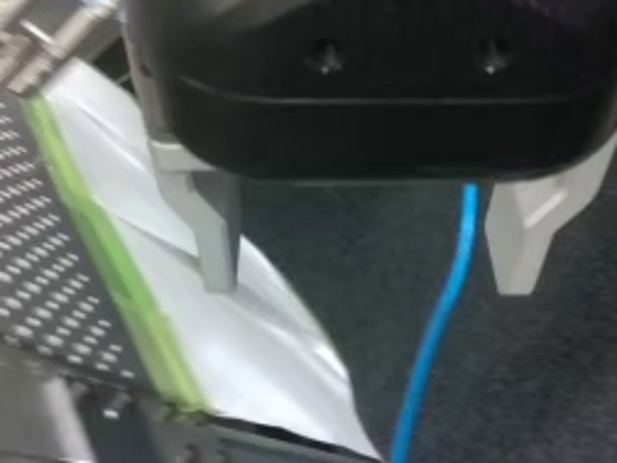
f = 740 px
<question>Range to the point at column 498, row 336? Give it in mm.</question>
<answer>705 millimetres or so.</answer>
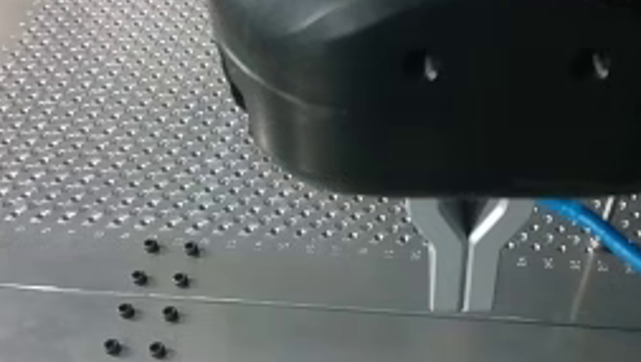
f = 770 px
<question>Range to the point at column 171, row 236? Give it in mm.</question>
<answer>599 millimetres or so.</answer>
